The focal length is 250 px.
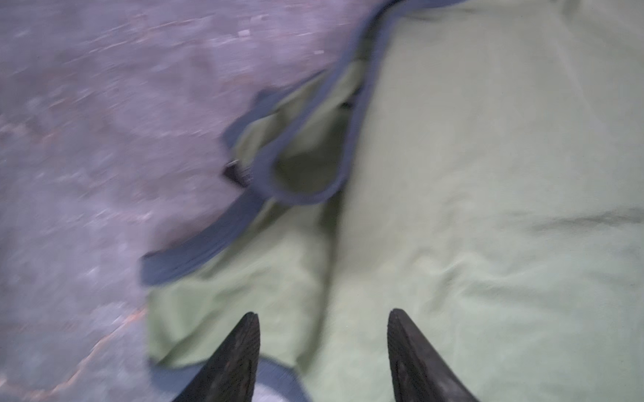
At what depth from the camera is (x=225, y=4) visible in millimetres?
171

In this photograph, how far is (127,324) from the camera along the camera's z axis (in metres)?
0.179

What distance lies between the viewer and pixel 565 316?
0.637 ft

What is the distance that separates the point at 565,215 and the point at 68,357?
1.244ft

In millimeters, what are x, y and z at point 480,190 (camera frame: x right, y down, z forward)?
(118, -8, 182)

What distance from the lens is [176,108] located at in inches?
6.81

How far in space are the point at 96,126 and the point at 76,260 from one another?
8.9 cm

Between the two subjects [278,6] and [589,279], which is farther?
[589,279]

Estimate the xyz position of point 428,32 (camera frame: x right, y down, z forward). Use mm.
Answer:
(79, -116, 177)

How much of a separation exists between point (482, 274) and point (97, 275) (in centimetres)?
27.8

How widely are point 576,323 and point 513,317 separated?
0.178ft

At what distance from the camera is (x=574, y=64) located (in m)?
0.186

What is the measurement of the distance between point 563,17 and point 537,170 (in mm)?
113

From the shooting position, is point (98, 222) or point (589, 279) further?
point (589, 279)

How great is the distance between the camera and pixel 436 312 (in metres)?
0.184

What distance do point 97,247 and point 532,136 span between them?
12.88 inches

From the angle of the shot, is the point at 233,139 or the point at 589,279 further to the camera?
the point at 589,279

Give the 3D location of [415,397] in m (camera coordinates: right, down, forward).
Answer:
(0.025, 0.050, 0.069)

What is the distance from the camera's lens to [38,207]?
17.1 centimetres

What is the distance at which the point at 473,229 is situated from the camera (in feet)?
0.601

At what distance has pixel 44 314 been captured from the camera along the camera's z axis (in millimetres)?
175
